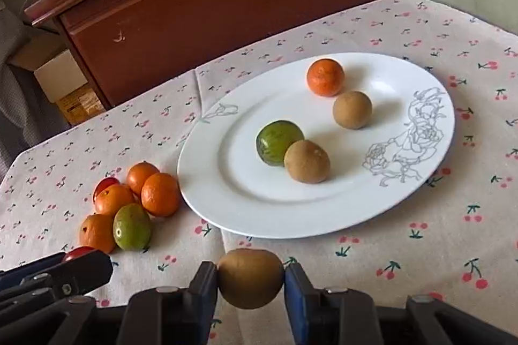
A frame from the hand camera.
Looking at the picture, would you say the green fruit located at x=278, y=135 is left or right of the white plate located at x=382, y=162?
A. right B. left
B
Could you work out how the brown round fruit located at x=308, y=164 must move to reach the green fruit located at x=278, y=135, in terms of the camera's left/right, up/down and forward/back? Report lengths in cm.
left 1.6 cm, up 1.9 cm, forward 1.9 cm
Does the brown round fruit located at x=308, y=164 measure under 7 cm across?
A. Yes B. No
A
